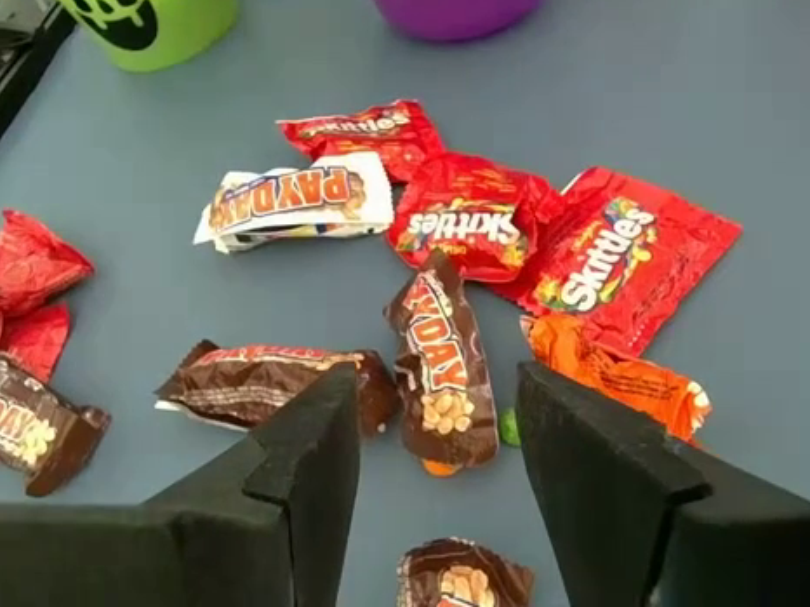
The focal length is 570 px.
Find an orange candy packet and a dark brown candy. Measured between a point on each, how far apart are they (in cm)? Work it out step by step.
Orange candy packet: pixel (654, 390), depth ≈ 18.4 cm
Dark brown candy: pixel (454, 574), depth ≈ 16.7 cm
Offset across the image ≈ 8.5 cm
Depth offset = 18.4 − 16.7 = 1.7 cm
Straight-line distance = √(offset across the image² + depth offset²) = √(8.5² + 1.7²) = 8.7 cm
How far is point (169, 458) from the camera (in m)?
0.235
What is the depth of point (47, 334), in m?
0.286
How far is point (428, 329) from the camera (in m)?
0.201
